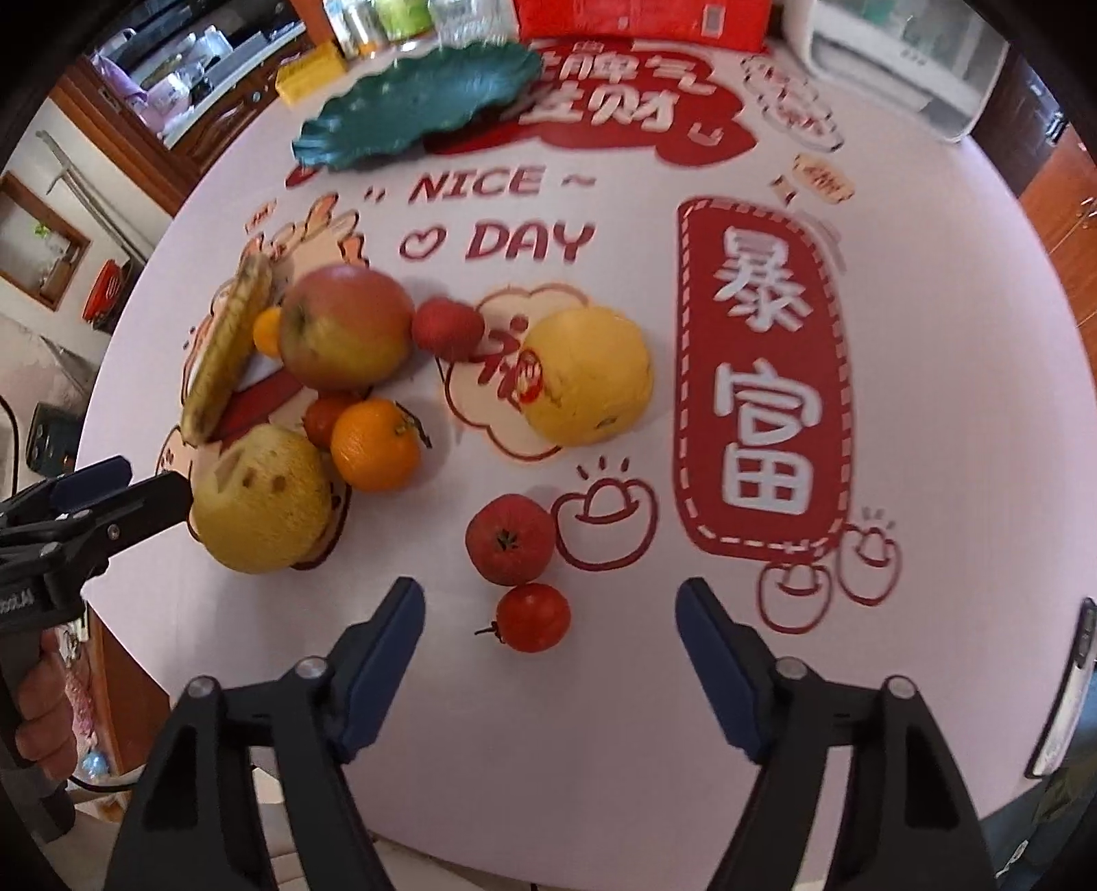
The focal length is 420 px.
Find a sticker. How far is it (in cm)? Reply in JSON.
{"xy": [529, 376], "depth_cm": 14.5}
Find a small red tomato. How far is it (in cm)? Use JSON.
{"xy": [533, 617], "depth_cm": 14.8}
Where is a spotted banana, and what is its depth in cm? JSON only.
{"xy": [227, 349], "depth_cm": 19.2}
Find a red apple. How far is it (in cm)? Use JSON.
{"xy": [345, 325], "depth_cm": 15.2}
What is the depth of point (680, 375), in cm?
18.3
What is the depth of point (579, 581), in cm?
17.0
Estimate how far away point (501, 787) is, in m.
0.15
